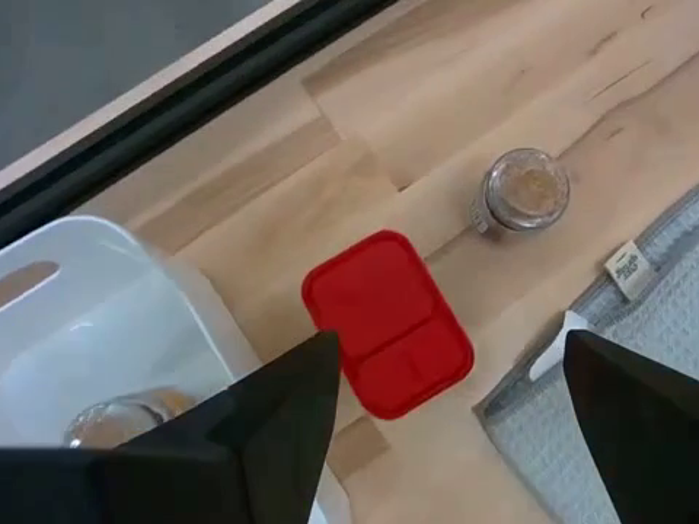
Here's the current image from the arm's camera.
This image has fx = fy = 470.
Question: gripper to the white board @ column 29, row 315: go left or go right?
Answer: Left.

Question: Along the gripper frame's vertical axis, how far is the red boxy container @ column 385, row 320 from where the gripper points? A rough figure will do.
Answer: 26 mm down.

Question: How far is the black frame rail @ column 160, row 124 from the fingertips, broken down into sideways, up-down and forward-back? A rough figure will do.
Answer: 146 mm to the left, 41 mm up, 165 mm forward.

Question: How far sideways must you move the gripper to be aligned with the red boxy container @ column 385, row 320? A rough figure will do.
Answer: 21 mm to the left.

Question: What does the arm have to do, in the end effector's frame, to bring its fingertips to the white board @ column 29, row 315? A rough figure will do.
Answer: 192 mm to the left, 42 mm down, 103 mm forward.

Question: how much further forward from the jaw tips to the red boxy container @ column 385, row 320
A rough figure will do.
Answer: 66 mm.

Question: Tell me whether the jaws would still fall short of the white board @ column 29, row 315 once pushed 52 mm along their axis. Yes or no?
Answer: Yes.

